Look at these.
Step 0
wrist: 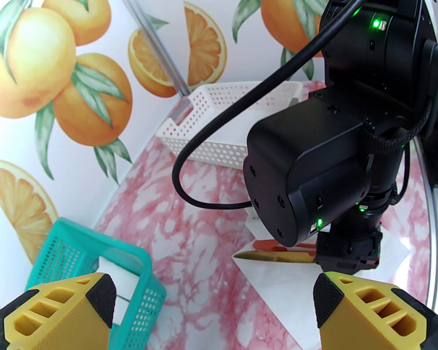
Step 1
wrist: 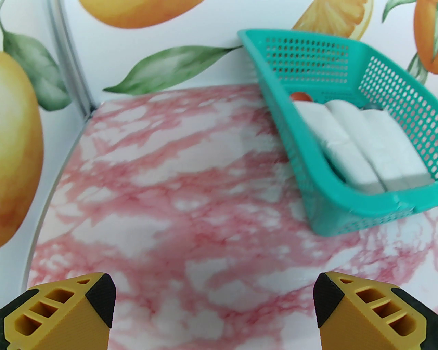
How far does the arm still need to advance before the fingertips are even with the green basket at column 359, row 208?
14 mm
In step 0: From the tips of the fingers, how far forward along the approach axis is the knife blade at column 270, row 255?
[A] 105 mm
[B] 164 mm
B
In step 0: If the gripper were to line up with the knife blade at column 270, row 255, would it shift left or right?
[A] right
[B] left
A
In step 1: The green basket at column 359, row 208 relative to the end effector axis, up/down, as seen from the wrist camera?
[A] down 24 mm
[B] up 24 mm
B
